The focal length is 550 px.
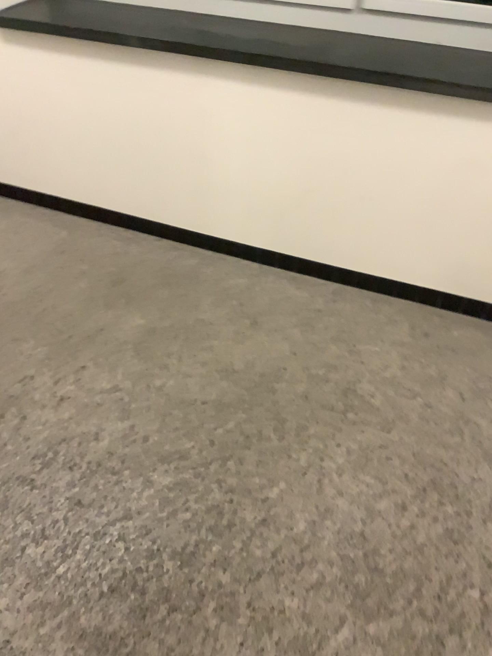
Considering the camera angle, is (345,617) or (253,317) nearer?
(345,617)

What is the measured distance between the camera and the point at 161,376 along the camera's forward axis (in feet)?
7.38

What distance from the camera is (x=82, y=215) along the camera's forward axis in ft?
10.2

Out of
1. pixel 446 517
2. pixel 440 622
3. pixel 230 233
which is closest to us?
pixel 440 622

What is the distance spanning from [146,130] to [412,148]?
47.2 inches

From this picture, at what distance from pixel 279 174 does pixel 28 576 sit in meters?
1.80

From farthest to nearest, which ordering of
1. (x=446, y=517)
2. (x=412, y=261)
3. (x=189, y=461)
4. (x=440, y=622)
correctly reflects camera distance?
(x=412, y=261) > (x=189, y=461) > (x=446, y=517) > (x=440, y=622)

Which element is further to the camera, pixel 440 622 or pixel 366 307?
pixel 366 307

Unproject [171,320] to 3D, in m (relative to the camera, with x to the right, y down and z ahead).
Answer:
(-0.34, 0.00, 2.51)

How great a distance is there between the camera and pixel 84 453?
1.97m

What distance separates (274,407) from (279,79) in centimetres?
127

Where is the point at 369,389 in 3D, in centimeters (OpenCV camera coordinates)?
(50, 28, 221)

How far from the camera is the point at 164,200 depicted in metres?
2.75

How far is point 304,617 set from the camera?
1564 mm

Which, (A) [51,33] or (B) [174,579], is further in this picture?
(A) [51,33]

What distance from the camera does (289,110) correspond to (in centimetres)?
220

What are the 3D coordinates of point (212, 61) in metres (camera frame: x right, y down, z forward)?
(-0.13, -1.04, 2.18)

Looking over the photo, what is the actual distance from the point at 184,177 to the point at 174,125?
0.25m

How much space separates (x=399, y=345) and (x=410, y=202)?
615 mm

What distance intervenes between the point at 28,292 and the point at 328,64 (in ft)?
5.58

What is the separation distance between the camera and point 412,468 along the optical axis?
1937 mm

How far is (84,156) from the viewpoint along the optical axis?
2768 mm

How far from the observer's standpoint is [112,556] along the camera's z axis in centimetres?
170
